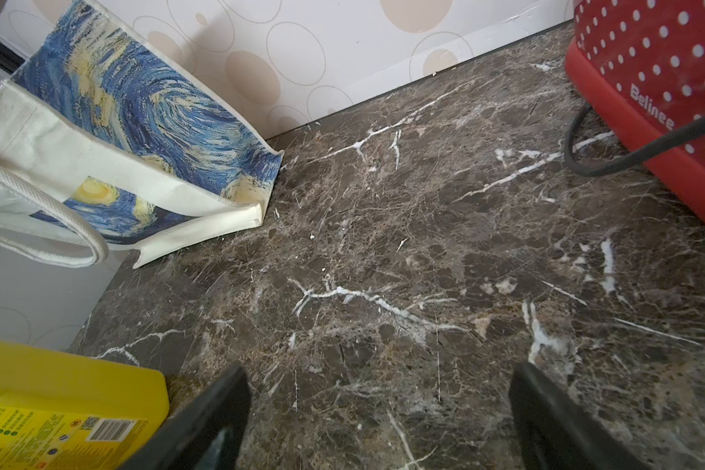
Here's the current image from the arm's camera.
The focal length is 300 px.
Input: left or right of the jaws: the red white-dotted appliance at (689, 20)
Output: right
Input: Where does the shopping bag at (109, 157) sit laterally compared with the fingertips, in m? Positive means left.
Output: 0.296
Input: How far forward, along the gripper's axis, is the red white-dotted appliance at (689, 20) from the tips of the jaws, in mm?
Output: 114
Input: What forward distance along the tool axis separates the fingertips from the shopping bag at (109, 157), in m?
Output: 0.246
